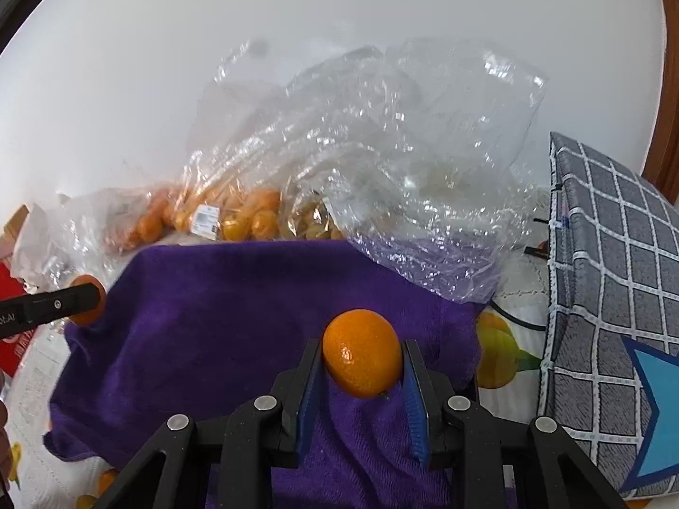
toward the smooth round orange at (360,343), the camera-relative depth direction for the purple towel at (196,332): closer
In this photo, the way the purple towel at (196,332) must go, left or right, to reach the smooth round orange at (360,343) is right.
